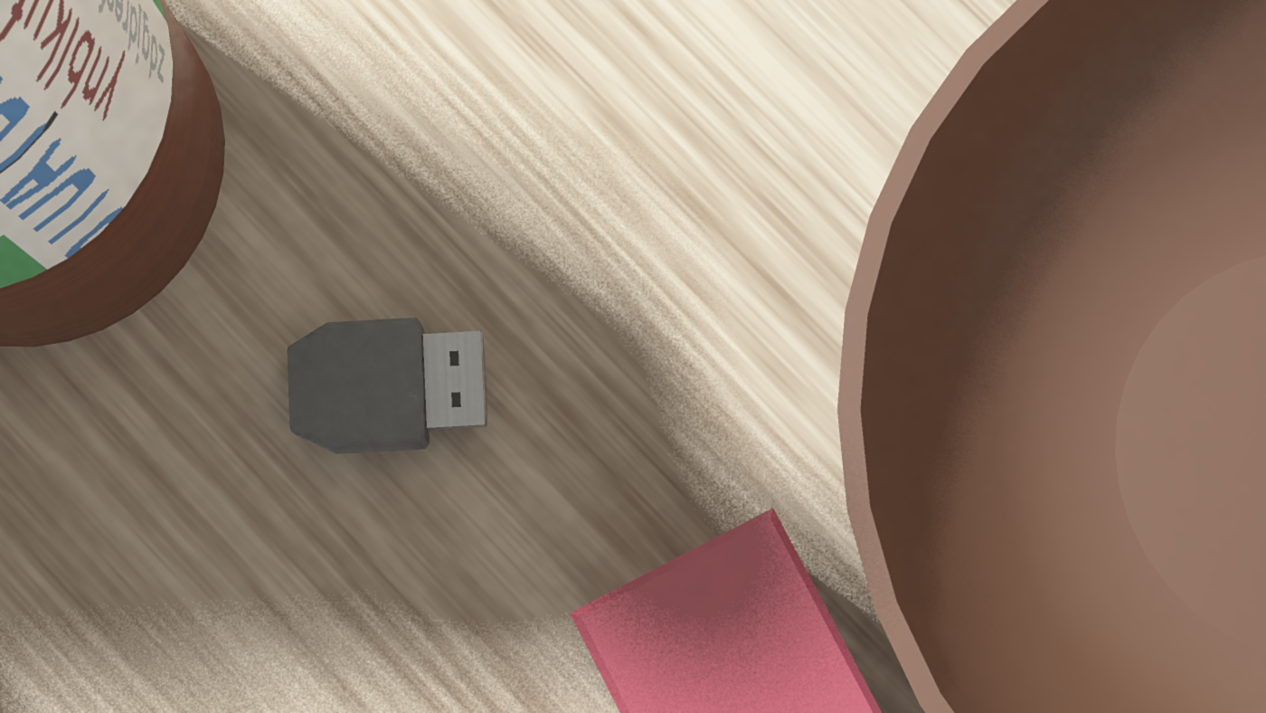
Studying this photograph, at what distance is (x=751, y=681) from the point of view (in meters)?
0.29

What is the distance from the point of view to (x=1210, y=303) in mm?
338

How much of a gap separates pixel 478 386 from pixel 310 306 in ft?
0.10

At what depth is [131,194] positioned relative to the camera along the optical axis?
0.995 ft

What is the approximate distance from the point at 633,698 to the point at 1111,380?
93 mm

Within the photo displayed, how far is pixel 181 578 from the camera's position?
1.099 ft

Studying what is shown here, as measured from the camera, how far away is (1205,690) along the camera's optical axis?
0.33 meters

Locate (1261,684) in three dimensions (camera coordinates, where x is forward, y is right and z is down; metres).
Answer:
(0.327, 0.091, 0.048)

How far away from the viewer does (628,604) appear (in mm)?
292

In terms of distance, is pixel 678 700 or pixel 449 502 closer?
pixel 678 700

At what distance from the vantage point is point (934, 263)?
1.030 feet

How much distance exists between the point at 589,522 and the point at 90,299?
7.9cm

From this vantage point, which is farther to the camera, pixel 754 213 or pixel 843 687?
pixel 754 213

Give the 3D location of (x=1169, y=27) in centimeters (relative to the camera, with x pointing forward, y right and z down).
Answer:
(32.1, 7.6, -4.7)

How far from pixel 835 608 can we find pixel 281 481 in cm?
8.4

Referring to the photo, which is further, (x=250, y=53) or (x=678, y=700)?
(x=250, y=53)

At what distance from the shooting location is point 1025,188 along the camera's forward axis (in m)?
0.32

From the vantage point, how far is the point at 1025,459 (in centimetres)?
33.0

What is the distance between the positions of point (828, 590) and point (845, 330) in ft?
0.18

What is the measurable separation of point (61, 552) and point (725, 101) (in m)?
0.12

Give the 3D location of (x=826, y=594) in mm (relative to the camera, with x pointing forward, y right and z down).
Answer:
(334, 29, 35)
